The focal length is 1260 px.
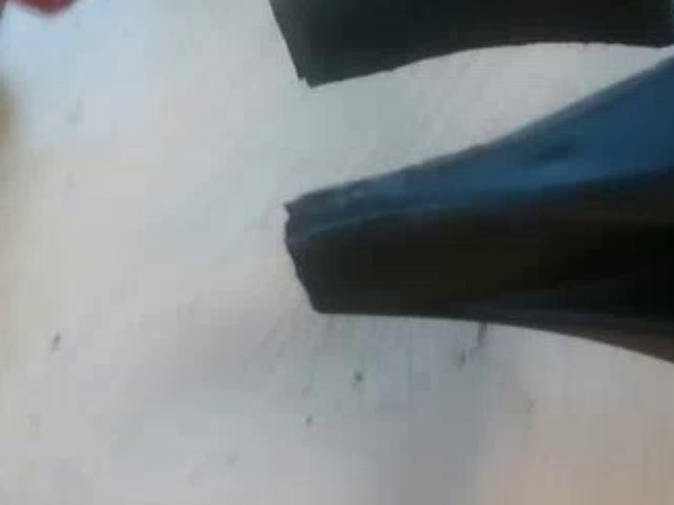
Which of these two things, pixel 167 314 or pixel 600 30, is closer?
pixel 600 30

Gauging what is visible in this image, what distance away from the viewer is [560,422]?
0.358 metres

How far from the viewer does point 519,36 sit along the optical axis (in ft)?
0.811

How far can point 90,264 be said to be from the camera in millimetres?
362

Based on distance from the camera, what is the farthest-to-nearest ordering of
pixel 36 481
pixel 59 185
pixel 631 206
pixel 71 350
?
pixel 59 185
pixel 71 350
pixel 36 481
pixel 631 206

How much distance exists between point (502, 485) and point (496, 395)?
0.091 ft

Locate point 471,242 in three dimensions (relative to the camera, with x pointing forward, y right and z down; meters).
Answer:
(0.191, 0.020, -0.002)

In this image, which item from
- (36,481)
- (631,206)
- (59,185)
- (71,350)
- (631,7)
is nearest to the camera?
(631,206)

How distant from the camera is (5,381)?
1.095ft

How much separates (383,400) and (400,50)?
0.433 feet

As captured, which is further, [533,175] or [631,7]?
[631,7]

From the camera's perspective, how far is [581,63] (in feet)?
1.483

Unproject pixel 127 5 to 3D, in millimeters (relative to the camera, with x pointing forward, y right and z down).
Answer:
(430, -72, -85)

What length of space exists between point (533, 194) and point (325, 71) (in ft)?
0.269

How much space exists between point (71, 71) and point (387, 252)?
0.778 ft

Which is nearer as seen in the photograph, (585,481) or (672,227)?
(672,227)

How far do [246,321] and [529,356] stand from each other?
8.2 cm

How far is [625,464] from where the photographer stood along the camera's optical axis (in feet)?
1.162

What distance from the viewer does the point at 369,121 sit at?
417mm

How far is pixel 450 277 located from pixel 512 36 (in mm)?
70

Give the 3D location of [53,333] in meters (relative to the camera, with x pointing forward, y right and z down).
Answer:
(0.345, -0.079, 0.023)

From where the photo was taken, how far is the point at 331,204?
0.661 feet

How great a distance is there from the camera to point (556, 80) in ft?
1.458
